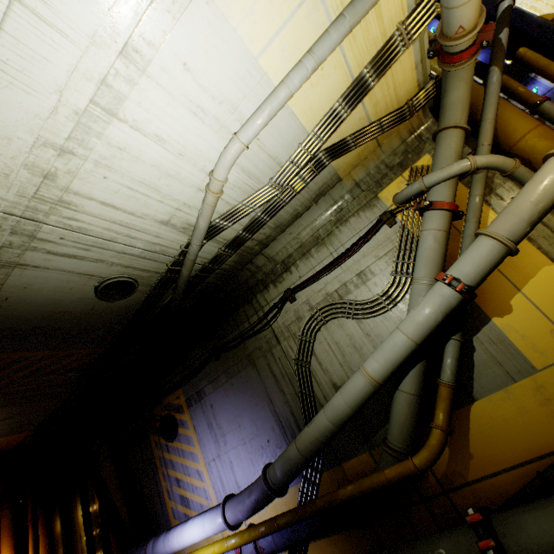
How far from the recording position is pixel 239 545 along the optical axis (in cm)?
581

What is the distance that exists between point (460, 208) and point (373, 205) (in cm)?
174

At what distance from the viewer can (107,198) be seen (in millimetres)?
4309

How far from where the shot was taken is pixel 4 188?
356 centimetres

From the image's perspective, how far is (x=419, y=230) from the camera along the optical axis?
5883 mm

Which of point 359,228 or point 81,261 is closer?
point 81,261

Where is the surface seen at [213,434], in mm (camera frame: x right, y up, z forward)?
(-1825, -4506, 7945)

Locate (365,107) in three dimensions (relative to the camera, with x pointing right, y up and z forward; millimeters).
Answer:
(1669, 3184, 5211)

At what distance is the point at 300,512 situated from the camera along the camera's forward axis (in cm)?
524

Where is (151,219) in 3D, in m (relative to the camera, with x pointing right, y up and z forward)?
(-2.26, 1.04, 5.02)

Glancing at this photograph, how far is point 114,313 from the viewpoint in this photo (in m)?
6.77

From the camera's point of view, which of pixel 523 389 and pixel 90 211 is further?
pixel 523 389

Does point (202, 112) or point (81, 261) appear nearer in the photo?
point (202, 112)

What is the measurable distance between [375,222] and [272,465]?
18.8 ft

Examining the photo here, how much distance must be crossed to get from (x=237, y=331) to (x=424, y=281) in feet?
16.8

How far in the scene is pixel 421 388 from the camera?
4.93 metres

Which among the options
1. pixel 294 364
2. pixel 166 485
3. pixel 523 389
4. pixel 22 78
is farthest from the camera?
pixel 166 485

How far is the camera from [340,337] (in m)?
6.47

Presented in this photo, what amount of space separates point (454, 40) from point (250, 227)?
4.67 m

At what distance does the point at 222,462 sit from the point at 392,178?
28.2 ft

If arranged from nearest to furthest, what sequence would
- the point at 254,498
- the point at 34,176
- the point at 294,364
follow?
the point at 34,176 < the point at 254,498 < the point at 294,364

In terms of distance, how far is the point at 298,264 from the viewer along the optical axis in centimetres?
738

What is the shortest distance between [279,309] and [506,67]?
24.3 ft
